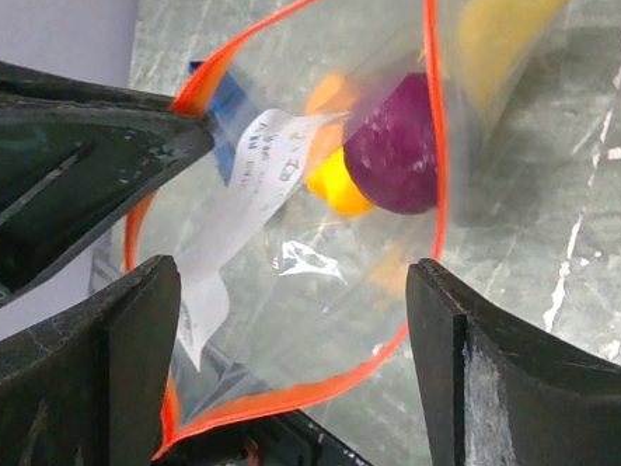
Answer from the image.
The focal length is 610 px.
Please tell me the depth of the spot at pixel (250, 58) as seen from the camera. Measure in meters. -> 0.179 meters.
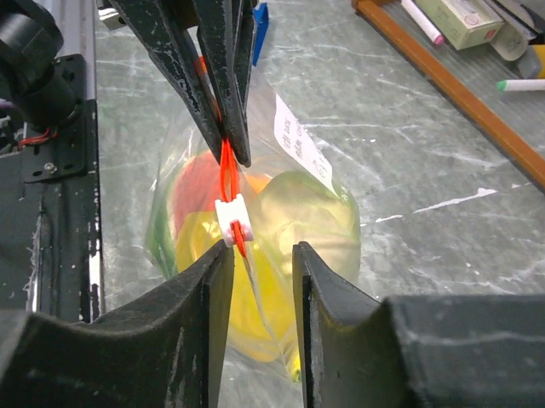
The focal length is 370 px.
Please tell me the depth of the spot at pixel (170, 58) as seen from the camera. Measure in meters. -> 0.139 meters.
